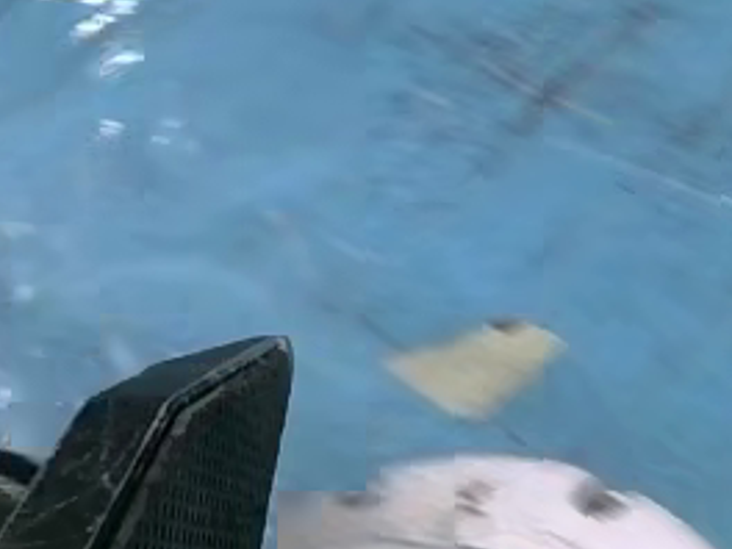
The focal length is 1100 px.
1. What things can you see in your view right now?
I can see a black textured gripper finger, a blurry pale yellowish piece, a whitish rounded object with dark spots, and a shiny blue surface.
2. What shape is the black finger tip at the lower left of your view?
A tapered wedge
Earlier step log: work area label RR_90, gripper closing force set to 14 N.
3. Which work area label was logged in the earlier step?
The work area label logged earlier was RR_90.
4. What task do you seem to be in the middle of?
I seem to be moving my gripper over a blue surface, perhaps to pick something up, though the exact task isn't clear.
